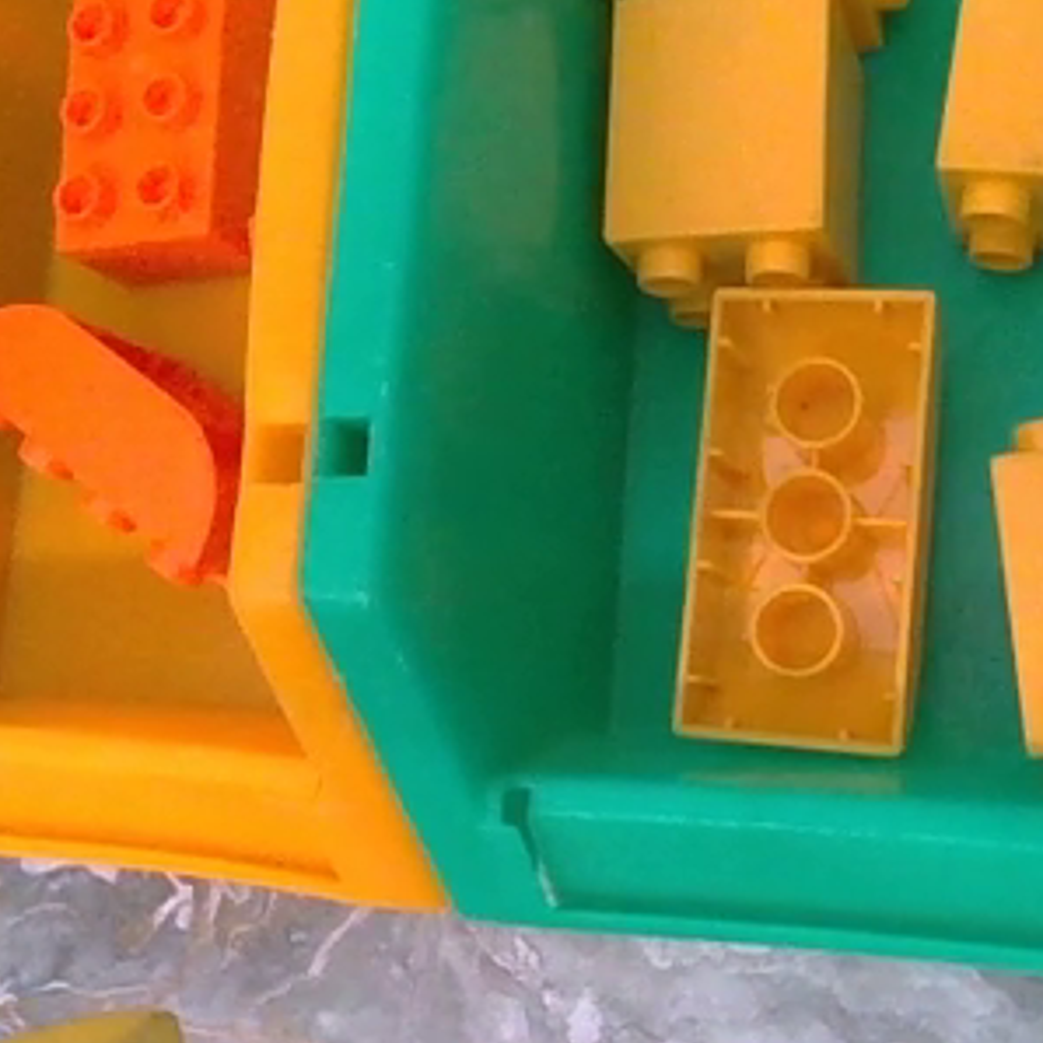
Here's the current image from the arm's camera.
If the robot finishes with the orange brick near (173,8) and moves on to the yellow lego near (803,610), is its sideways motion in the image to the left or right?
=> right
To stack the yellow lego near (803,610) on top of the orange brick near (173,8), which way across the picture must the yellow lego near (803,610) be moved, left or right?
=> left
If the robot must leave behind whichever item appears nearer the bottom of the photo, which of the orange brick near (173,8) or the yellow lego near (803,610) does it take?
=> the orange brick
